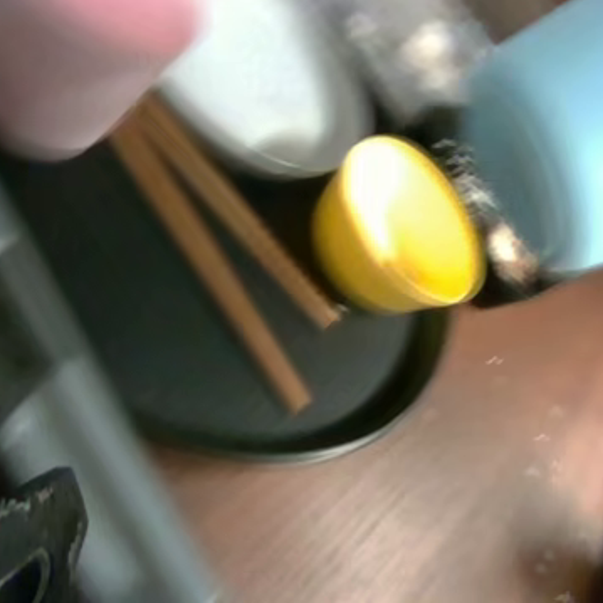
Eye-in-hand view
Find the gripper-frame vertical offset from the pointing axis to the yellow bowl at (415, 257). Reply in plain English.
Move the gripper 0.075 m down.

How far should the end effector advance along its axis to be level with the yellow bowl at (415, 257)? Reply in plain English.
0.304 m ahead.

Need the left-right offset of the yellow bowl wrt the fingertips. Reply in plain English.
Should be 0.046 m right.

